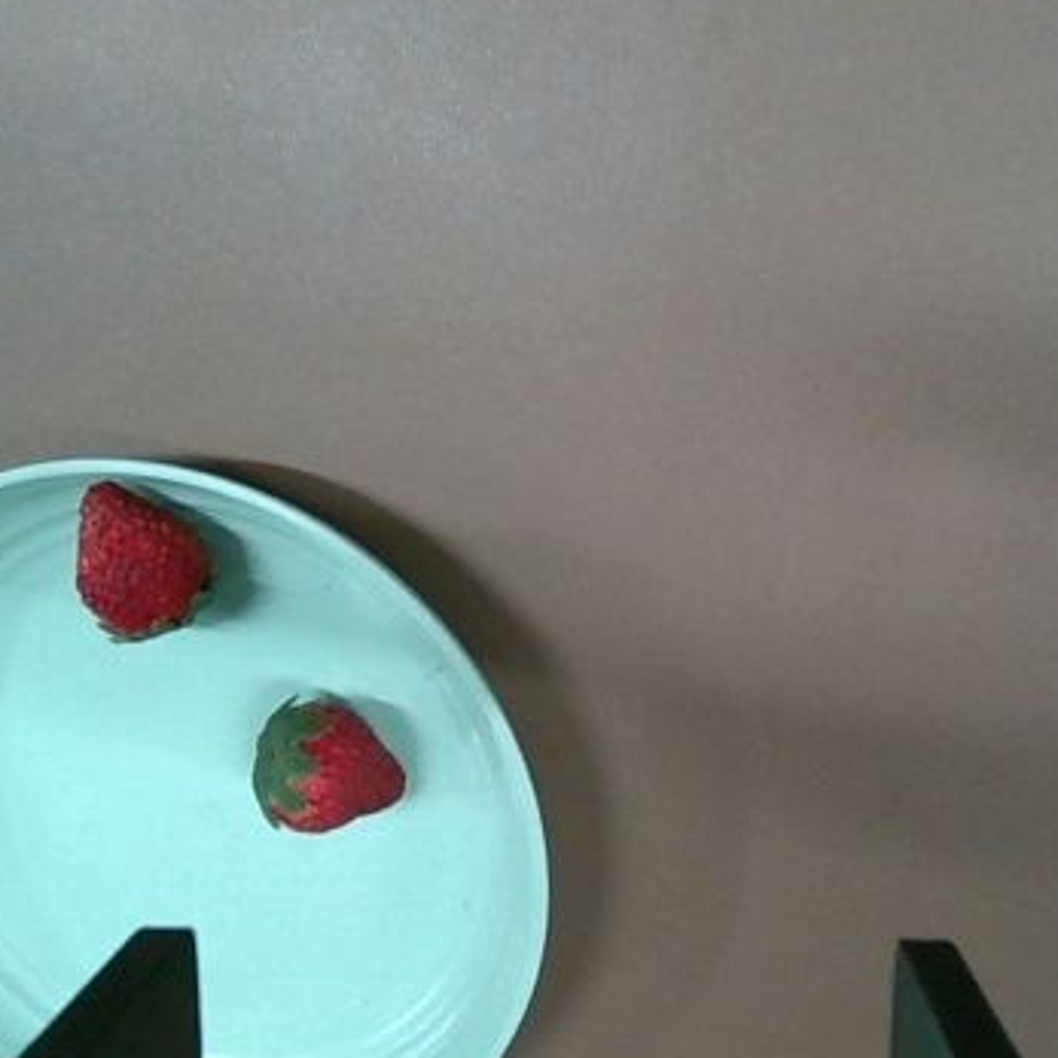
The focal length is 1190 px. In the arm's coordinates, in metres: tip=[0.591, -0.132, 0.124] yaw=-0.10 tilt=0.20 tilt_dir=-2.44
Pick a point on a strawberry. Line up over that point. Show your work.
Strawberry: pixel (324, 772)
Going straight down, the gripper lands at: (653, 692)
Offset right in the image ≈ -0.074 m
Offset up in the image ≈ -0.011 m
Image right, in the arm's axes = (cos(yaw), sin(yaw)) = (cos(-0.10), sin(-0.10)) = (0.995, -0.100)
Image up, in the arm's axes = (-sin(yaw), cos(yaw)) = (0.100, 0.995)
Move = offset right * image right + offset up * image up = -0.074 * (0.995, -0.100) + (-0.011) * (0.100, 0.995) = (-0.075, -0.004) m
Goal = tip + move = (0.591, -0.132) + (-0.075, -0.004) = (0.516, -0.136) m
Length of the move = sqrt((-0.075)^2 + (-0.004)^2) = 0.075 m
Lined up already (within 0.02 m)? 0.075 >= 0.02, so no
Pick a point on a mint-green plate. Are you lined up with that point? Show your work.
Mint-green plate: pixel (25, 791)
Going straight down, the gripper lands at: (653, 692)
Offset right in the image ≈ -0.174 m
Offset up in the image ≈ -0.033 m
Image right, in the arm's axes = (cos(yaw), sin(yaw)) = (cos(-0.10), sin(-0.10)) = (0.995, -0.100)
Image up, in the arm's axes = (-sin(yaw), cos(yaw)) = (0.100, 0.995)
Move = offset right * image right + offset up * image up = -0.174 * (0.995, -0.100) + (-0.033) * (0.100, 0.995) = (-0.176, -0.015) m
Goal = tip + move = (0.591, -0.132) + (-0.176, -0.015) = (0.415, -0.147) m
Length of the move = sqrt((-0.176)^2 + (-0.015)^2) = 0.177 m
Lined up (within 0.02 m)? 0.177 >= 0.02, so no
